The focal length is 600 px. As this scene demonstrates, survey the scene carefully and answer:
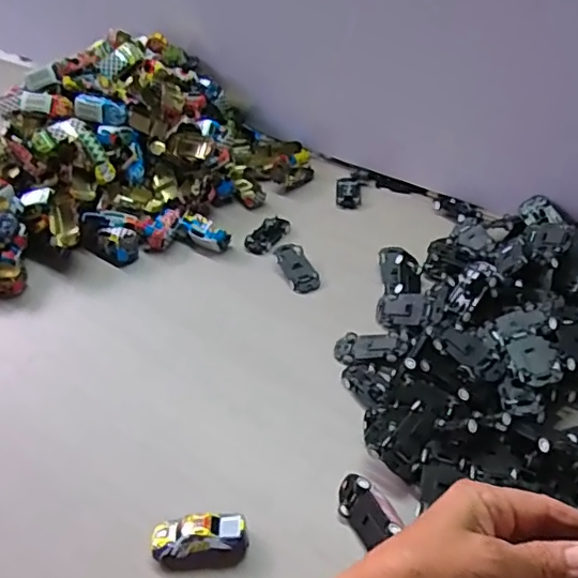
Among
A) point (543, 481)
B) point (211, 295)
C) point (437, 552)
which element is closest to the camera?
point (437, 552)

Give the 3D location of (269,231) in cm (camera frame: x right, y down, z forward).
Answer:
(-2.1, -6.2, 65.3)

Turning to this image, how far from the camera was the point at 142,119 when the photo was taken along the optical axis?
733mm

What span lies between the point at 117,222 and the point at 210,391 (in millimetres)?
255

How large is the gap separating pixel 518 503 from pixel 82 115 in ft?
1.958

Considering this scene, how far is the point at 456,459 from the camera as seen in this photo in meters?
0.417

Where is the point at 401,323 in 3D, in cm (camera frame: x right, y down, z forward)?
(10.0, 3.1, 53.5)

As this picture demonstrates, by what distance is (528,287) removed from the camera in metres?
0.524

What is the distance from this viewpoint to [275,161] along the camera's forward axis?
29.75 inches

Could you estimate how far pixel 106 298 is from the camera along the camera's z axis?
0.584 metres

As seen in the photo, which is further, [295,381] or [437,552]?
[295,381]

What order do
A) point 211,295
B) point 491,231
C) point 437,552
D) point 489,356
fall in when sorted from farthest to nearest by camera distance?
point 491,231, point 211,295, point 489,356, point 437,552

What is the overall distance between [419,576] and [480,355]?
224 mm

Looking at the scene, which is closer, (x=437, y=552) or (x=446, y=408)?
(x=437, y=552)

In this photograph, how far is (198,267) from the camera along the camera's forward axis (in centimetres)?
62.3

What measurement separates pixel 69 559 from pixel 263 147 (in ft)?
1.807

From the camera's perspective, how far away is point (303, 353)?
514mm

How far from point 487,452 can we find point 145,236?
40.3 cm

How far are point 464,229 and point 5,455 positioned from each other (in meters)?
0.475

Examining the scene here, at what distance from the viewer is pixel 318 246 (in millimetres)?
643

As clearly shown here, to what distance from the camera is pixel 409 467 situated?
0.415 m

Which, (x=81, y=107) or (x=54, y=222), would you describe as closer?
(x=54, y=222)

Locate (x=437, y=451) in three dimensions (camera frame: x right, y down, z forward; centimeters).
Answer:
(10.4, 11.4, 42.2)
